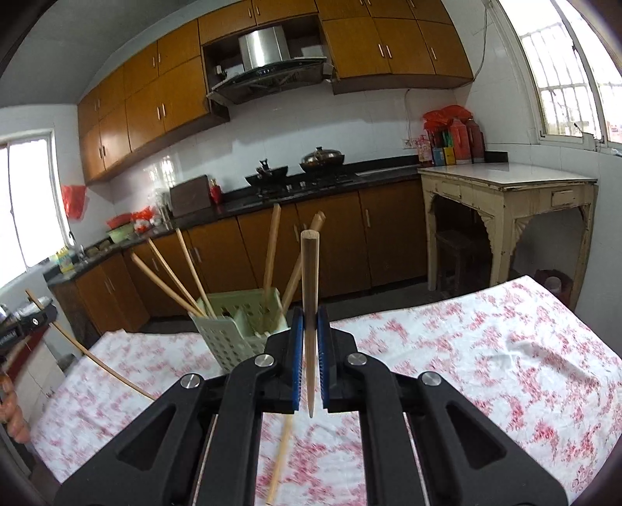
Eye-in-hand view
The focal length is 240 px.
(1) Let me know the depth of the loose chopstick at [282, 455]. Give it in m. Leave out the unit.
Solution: 0.213
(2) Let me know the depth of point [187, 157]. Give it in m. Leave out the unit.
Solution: 1.809
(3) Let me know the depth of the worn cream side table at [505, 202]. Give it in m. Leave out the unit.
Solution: 0.547
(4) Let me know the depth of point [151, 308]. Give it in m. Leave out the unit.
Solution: 1.722
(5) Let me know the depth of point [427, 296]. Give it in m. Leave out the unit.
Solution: 1.395
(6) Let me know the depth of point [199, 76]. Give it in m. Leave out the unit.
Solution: 1.238
